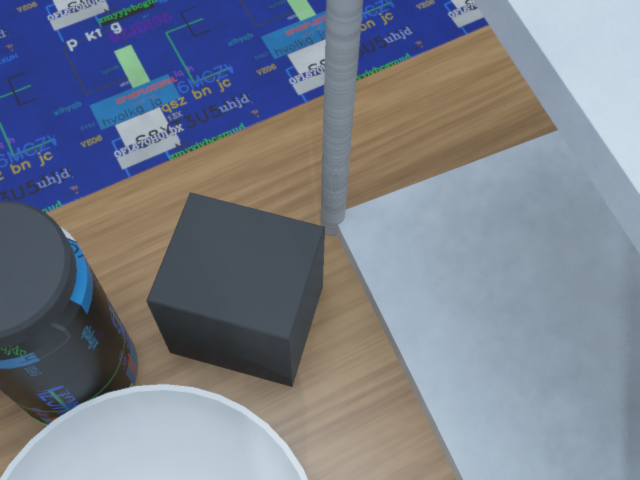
Prompt: How distant is the box at (239, 288) from the point at (113, 354)? Report lengths in meters.
Response: Around 0.073 m.

Prompt: Tell me which of the point at (113, 354) and the point at (50, 67) is more distant from the lens.
Response: The point at (50, 67).

Prompt: Which is closer to the camera if you compare the point at (299, 47) and the point at (531, 170)?
Response: The point at (531, 170).

Prompt: Which is the far one, the box at (239, 288) or the point at (37, 271)?
Response: The box at (239, 288).

Prompt: Which is at a greater distance from the camera, the point at (566, 382) or the point at (15, 349)?
Response: The point at (566, 382).

